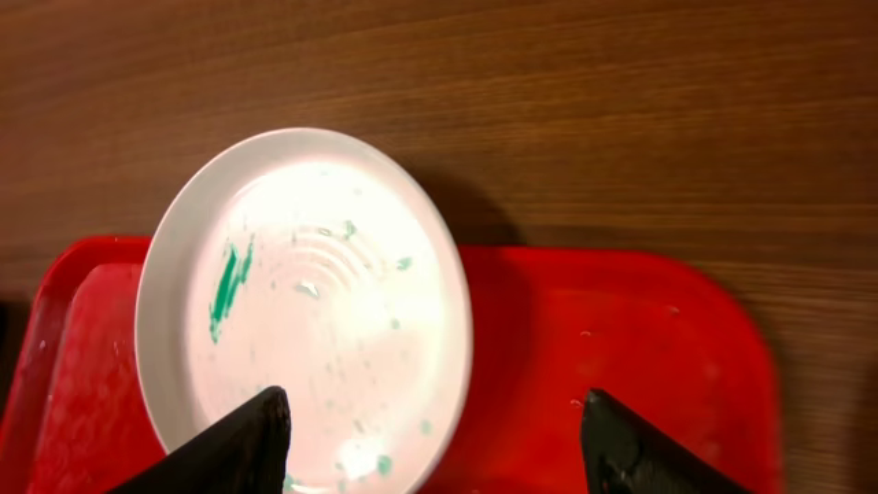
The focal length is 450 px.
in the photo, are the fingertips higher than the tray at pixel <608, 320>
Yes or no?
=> No.
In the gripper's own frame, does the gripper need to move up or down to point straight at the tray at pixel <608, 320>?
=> Move down.
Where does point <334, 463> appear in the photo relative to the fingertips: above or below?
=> In the photo, point <334, 463> is below the fingertips.
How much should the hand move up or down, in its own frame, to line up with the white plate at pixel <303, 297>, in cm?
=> It's 4.7 centimetres down in the gripper's frame.
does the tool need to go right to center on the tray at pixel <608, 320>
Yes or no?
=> Yes
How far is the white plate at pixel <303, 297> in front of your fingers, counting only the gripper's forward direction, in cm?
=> 12.4 centimetres ahead.
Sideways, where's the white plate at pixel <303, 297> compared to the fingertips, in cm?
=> I'd say 6.8 centimetres to the left.
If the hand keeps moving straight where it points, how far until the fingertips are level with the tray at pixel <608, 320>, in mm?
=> 85 millimetres from the fingertips.
